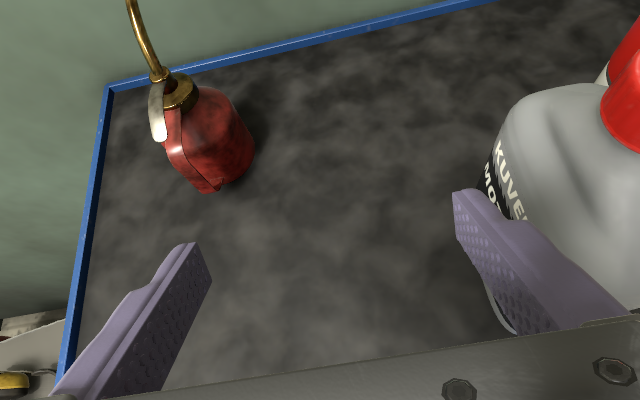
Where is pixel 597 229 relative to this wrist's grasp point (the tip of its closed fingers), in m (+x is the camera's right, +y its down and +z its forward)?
(0.115, -0.003, 0.008)

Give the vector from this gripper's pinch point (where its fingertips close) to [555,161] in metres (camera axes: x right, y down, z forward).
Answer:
(0.108, -0.034, 0.026)

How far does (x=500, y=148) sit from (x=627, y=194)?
3.30 inches

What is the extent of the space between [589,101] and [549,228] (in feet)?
0.20

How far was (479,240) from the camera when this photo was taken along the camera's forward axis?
116 millimetres

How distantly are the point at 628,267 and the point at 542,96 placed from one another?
9.0 cm

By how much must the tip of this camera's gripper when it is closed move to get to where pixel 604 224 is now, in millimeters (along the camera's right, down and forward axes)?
(115, -5, 4)

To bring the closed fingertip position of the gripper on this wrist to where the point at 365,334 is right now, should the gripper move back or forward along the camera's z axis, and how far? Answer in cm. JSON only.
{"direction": "forward", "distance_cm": 16.8}

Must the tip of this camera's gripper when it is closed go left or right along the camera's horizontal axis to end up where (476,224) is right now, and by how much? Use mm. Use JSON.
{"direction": "right", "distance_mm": 47}

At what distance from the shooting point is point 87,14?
413 mm

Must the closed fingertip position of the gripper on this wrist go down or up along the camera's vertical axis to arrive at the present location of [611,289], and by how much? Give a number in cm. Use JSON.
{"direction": "down", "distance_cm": 2.3}

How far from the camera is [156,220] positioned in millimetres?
405

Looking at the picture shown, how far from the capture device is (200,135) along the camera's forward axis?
13.44 inches

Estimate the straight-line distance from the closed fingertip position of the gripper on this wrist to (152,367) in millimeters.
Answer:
74

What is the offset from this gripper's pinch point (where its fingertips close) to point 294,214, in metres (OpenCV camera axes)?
(-0.028, -0.001, 0.227)

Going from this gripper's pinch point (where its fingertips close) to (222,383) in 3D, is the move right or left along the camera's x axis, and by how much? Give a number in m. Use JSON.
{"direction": "left", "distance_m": 0.019}

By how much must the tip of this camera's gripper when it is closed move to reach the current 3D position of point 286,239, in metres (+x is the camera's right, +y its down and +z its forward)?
(-0.035, 0.023, 0.217)

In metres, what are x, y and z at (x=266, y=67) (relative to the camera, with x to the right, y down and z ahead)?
(-0.066, -0.164, 0.470)

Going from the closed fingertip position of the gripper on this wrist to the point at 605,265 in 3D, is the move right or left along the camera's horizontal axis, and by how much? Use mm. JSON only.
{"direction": "right", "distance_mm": 118}

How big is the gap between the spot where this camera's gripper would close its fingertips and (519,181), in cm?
12.1
